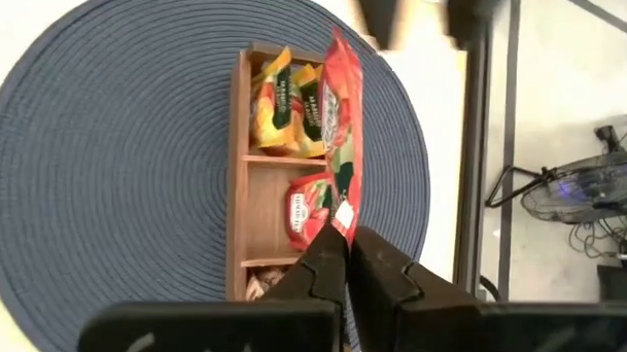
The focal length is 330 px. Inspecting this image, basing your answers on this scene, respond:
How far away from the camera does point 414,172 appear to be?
0.36 meters

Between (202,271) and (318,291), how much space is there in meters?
0.23

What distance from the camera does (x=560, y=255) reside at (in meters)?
1.67

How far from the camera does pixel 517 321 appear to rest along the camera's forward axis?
35 mm

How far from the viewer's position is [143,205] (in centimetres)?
25.9

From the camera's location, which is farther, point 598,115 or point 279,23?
point 598,115

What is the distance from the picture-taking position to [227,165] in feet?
0.94

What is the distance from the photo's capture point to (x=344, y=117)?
97mm

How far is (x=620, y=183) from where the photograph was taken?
4.241 feet

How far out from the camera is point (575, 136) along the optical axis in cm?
178.4

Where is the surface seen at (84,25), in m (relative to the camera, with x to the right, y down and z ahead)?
(-0.175, -0.115, 0.252)

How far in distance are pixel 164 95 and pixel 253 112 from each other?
81mm

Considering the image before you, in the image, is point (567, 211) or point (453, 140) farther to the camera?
point (567, 211)

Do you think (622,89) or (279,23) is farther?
(622,89)

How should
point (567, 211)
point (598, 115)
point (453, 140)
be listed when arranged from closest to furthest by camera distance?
point (453, 140) < point (567, 211) < point (598, 115)

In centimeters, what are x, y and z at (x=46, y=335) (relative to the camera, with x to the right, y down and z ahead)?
(-18.6, 11.1, 22.9)

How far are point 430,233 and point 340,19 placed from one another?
24.4 cm

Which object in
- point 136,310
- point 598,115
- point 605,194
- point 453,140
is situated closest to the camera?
point 136,310

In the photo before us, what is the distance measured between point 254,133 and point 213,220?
0.08m

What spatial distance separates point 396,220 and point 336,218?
0.26m

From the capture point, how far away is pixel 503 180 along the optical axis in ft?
5.08

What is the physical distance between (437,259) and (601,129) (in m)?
2.14

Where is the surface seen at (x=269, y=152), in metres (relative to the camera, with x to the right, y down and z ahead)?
(-0.036, -0.019, 0.272)
